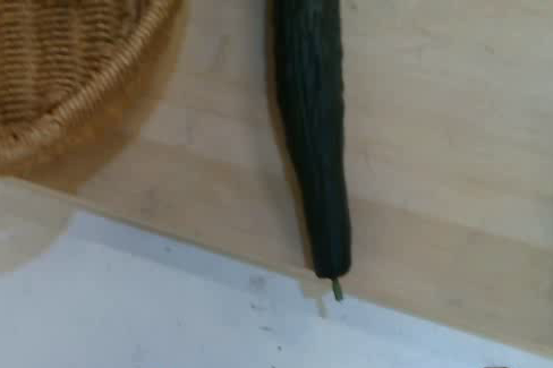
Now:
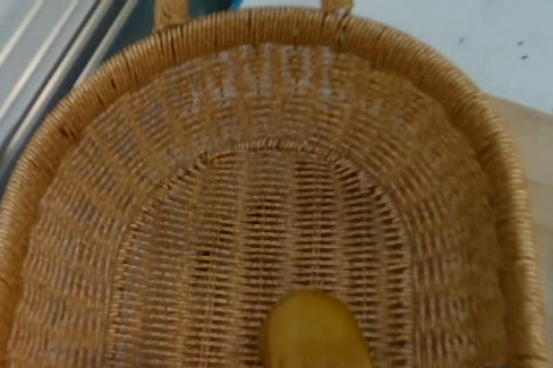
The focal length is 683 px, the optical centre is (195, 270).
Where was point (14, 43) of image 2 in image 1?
out of view
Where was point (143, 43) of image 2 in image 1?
out of view
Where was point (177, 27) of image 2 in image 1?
out of view
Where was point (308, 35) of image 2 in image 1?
out of view
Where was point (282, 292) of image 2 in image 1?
out of view
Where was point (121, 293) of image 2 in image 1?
out of view
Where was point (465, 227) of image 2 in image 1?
out of view
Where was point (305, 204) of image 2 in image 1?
out of view
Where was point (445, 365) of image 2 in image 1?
out of view
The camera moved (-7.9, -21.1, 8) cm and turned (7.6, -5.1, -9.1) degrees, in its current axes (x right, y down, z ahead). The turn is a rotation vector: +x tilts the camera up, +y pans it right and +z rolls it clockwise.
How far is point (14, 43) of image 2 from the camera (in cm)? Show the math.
Match in image 1: out of view, so can't triangulate
Depth by eye: about 53.6 cm
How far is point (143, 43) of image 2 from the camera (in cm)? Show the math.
Match in image 1: out of view, so can't triangulate
Depth by eye: about 39.8 cm
